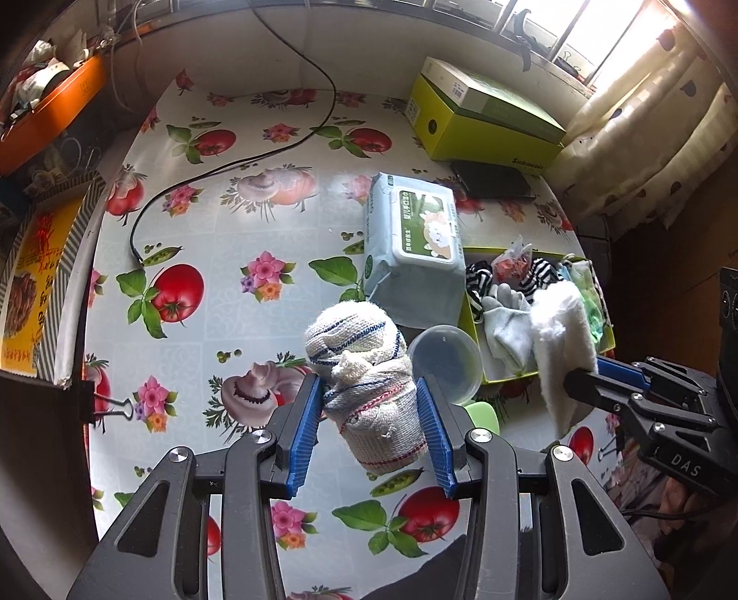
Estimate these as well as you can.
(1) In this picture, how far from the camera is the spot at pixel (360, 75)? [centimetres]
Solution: 39.1 centimetres
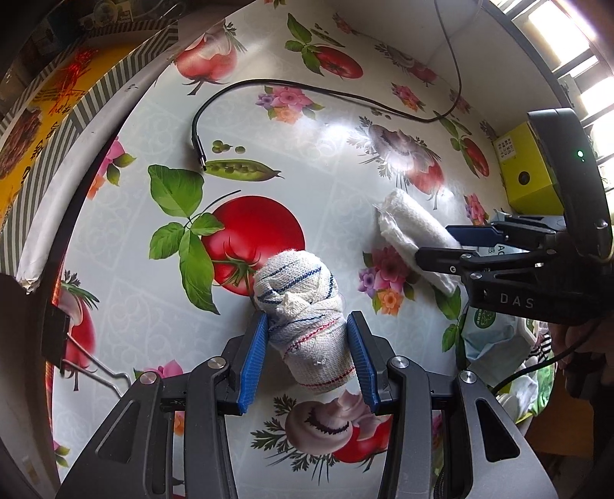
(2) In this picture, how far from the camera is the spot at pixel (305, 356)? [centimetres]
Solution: 10.7 centimetres
